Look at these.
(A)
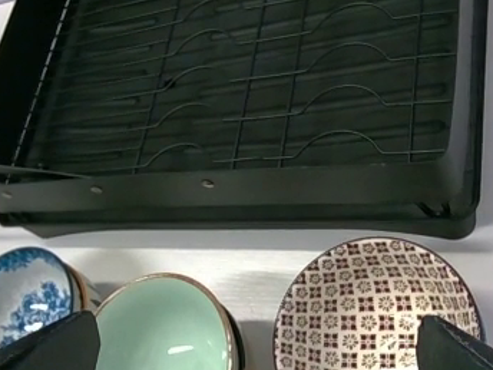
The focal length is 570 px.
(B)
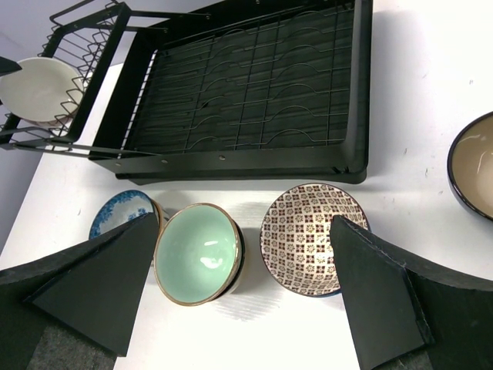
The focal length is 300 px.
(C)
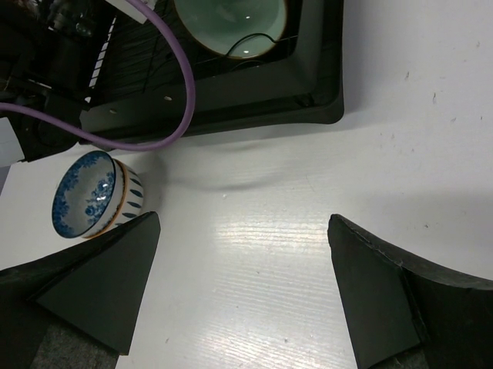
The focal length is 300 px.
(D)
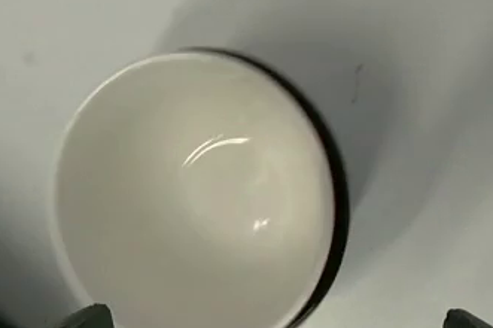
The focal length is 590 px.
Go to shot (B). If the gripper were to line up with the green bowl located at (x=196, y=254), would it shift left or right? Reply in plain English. For alignment with the green bowl located at (x=196, y=254), the direction of travel is left.
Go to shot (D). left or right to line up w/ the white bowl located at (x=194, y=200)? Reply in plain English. Relative to the end effector, the white bowl located at (x=194, y=200) falls on the left.
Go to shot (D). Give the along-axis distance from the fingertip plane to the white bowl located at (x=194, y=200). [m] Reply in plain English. The approach depth from the fingertips to the white bowl located at (x=194, y=200) is about 0.135 m.
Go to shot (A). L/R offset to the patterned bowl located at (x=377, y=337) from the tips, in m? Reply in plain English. In the left-right direction, the patterned bowl located at (x=377, y=337) is displaced from the claw by 0.070 m to the right.
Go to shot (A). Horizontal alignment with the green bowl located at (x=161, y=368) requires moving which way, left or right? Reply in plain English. The green bowl located at (x=161, y=368) is positioned to the gripper's left.
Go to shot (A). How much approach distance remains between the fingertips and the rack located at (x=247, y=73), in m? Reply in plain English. The approach-axis offset between the TCP and the rack located at (x=247, y=73) is 0.347 m.
